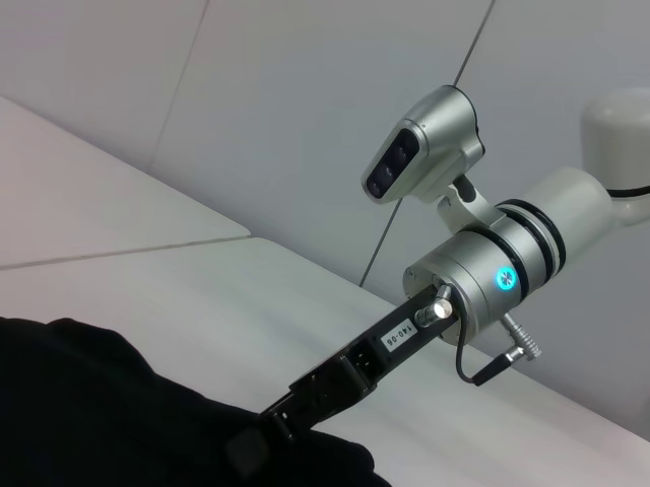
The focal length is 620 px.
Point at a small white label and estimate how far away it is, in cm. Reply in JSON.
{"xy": [404, 330], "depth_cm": 35.6}
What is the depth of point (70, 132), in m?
0.971
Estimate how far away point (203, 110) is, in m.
0.897
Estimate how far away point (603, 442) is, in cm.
65.5
